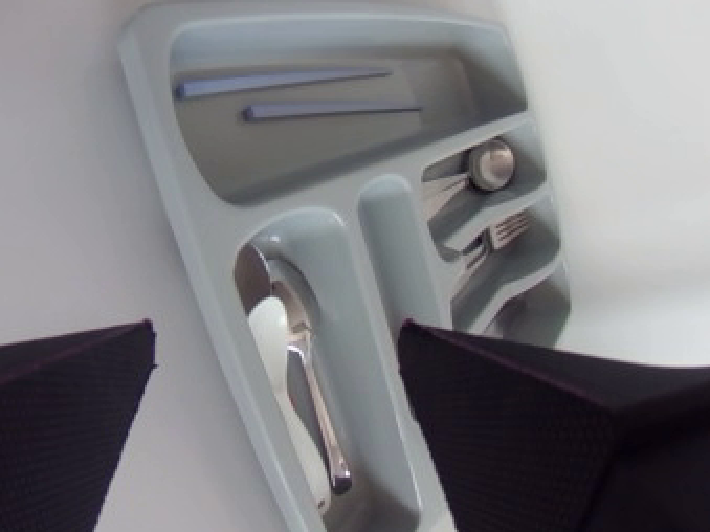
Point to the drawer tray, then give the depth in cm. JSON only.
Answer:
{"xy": [185, 172], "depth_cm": 14.9}

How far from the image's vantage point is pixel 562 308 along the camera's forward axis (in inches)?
17.01

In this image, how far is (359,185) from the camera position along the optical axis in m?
0.21

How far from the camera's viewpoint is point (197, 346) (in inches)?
7.30

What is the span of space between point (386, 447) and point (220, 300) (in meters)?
0.13

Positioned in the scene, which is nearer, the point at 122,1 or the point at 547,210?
the point at 122,1

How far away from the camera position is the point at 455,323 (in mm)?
326

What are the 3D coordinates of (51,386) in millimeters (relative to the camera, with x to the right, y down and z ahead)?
(-45, 20, 60)

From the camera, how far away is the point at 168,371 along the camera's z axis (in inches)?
6.86

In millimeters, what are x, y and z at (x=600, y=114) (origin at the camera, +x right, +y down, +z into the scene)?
(349, -197, 578)

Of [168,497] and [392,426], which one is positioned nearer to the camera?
[168,497]

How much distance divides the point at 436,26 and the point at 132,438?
0.30m

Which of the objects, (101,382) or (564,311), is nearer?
(101,382)

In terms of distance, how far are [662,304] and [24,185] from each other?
0.77m

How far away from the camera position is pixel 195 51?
6.89 inches

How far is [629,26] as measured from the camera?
50.0cm

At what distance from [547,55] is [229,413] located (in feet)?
2.03

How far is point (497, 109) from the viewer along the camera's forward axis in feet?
1.31
